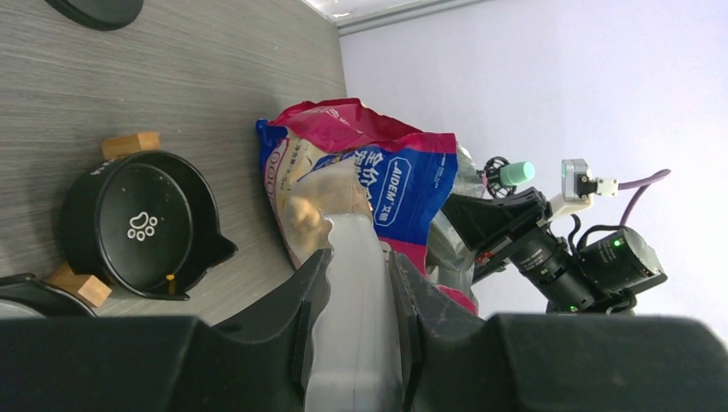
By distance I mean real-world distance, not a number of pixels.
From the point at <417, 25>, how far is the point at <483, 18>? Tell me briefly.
Looks like 15.7 cm.
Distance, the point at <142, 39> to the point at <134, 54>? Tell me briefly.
Looks like 2.2 cm.
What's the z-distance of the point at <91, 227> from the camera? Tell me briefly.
Looks like 26.2 cm.
